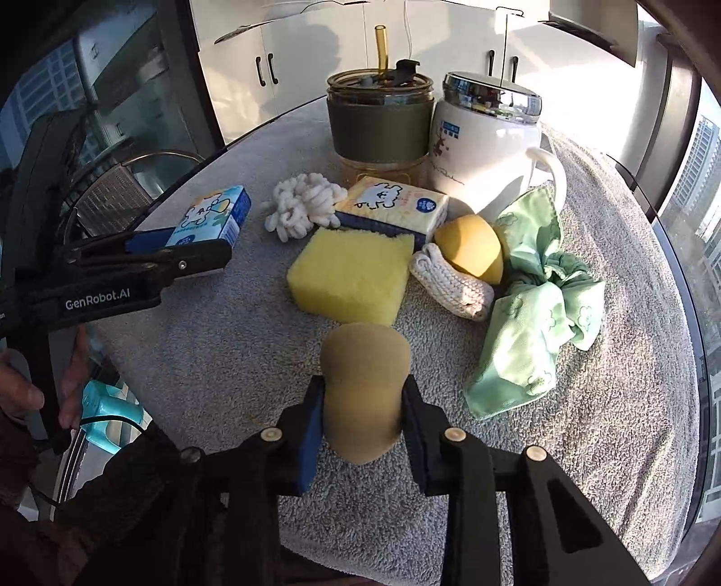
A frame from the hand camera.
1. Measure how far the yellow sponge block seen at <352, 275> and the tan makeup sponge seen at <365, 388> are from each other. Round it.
3 inches
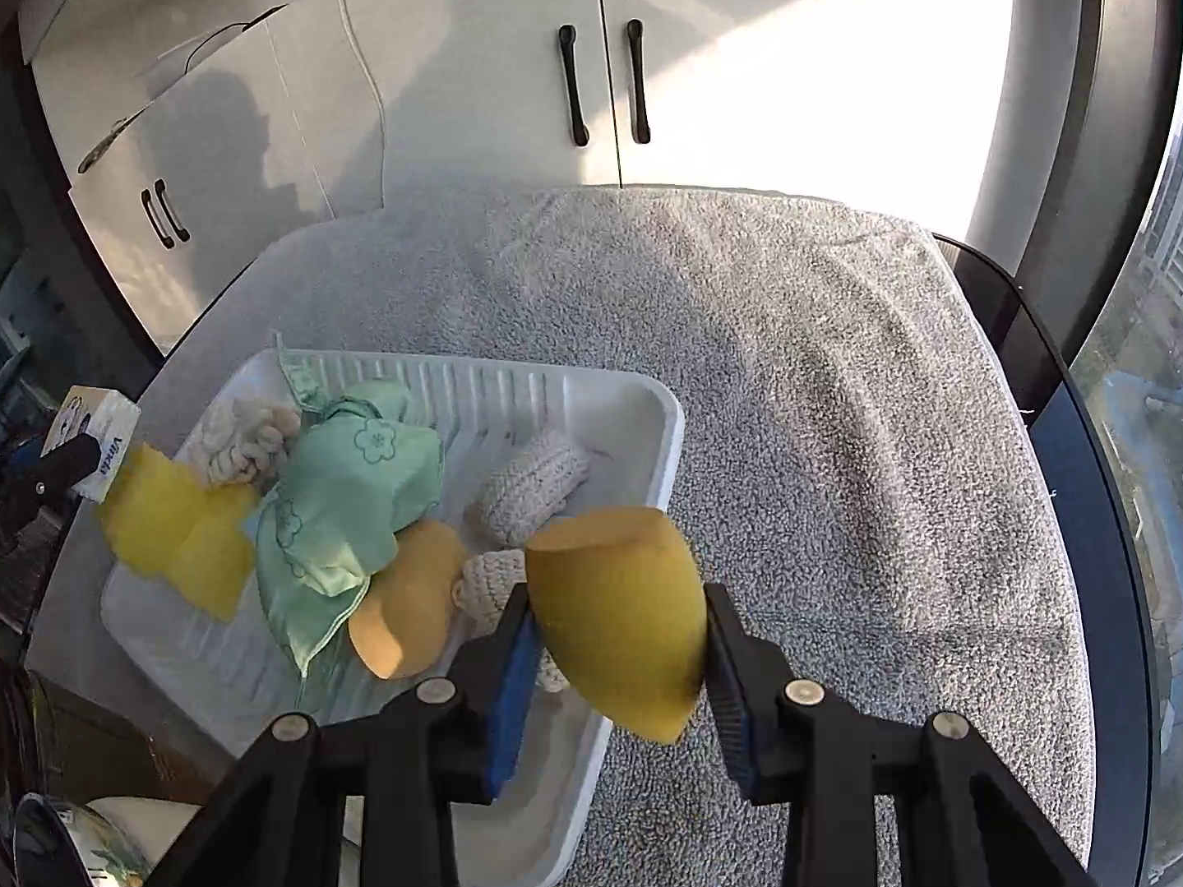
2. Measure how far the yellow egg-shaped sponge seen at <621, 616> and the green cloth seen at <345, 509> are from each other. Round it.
3 inches
